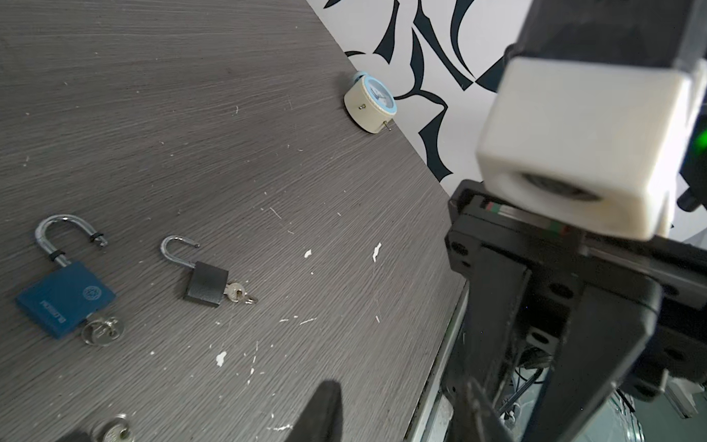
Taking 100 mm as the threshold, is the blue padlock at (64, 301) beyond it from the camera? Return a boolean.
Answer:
true
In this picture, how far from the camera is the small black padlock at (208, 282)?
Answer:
318 mm.
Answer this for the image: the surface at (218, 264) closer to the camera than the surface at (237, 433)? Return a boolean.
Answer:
false
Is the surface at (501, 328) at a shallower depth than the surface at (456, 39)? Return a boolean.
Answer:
true
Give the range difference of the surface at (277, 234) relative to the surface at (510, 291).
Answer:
It's 285 mm farther away.
